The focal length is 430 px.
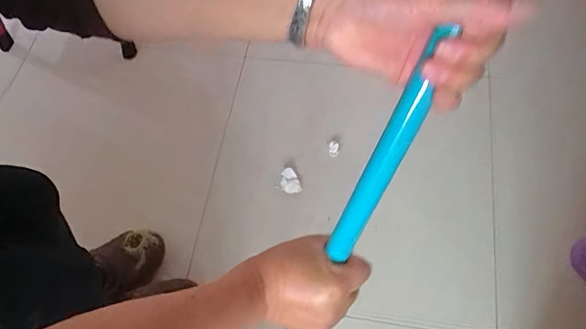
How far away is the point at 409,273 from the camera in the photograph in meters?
0.78

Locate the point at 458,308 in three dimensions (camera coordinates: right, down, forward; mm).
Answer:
(301, 263, 765)

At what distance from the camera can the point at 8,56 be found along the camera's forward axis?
111.9cm

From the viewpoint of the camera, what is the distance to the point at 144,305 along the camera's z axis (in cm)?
28.5

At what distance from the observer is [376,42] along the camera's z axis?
0.28 meters

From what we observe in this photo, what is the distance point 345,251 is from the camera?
35.7 cm

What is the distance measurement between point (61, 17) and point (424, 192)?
60.7 cm

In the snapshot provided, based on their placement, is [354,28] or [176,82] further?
[176,82]

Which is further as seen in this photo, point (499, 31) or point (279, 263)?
point (279, 263)

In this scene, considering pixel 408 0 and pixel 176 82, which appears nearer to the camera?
pixel 408 0

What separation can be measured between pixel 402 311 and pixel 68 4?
0.72 m

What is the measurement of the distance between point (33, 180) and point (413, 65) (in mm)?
478

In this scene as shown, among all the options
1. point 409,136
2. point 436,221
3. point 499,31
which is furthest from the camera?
point 436,221

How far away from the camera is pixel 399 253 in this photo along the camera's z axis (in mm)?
774

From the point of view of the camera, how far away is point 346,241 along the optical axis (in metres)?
0.36

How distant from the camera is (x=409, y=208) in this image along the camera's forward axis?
0.75 metres

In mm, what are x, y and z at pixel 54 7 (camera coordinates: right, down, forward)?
(-148, -97, 268)

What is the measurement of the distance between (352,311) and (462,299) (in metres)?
0.20

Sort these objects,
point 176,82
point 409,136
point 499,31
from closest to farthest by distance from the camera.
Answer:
1. point 499,31
2. point 409,136
3. point 176,82

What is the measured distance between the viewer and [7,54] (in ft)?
3.67

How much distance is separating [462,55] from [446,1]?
0.03 m

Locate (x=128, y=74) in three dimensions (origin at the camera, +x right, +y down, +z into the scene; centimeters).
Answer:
(-49.7, -27.2, 129.4)

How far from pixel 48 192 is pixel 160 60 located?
83.1 cm
